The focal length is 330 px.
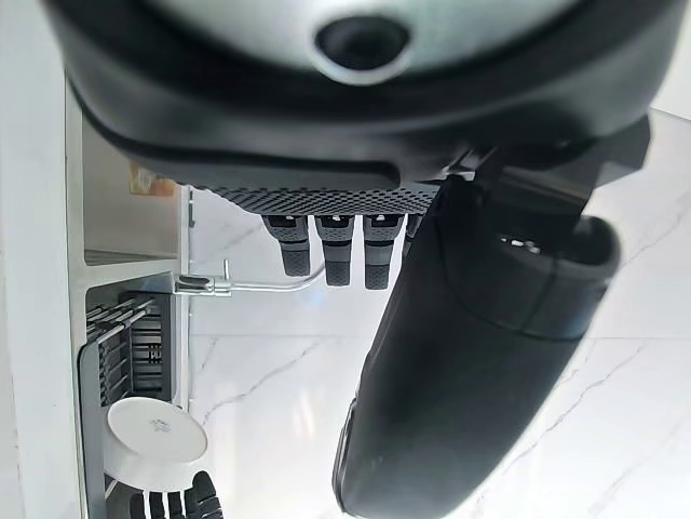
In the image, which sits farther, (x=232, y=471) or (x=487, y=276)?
(x=232, y=471)

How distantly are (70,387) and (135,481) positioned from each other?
194 mm

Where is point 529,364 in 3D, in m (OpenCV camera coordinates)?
(0.033, 0.018, 0.065)

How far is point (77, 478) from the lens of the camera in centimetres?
29.9

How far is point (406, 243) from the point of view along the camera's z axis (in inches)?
7.00

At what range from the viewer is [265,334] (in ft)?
2.686

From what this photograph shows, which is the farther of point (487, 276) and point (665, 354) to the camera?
point (665, 354)

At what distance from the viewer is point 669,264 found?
96.2 cm

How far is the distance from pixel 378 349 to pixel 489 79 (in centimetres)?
6.0

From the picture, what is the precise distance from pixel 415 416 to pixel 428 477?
0.018m

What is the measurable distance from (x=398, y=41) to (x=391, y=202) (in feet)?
0.192

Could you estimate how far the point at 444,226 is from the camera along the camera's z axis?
64 mm

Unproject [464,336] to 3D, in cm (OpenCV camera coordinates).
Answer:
(2.1, 1.3, 6.6)

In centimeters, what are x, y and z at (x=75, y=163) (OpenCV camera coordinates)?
(-25.2, -9.5, 28.5)

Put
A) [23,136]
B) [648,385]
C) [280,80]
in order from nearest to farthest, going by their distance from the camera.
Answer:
1. [280,80]
2. [23,136]
3. [648,385]

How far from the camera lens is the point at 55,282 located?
10.46 inches

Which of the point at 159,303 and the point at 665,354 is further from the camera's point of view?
the point at 665,354

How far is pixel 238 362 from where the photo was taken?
80.3cm

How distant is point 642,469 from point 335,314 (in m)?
1.126

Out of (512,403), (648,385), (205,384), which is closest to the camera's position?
(512,403)

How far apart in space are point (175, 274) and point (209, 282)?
0.202 feet

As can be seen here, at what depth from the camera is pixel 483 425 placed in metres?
0.073

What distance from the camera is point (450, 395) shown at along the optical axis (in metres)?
0.072
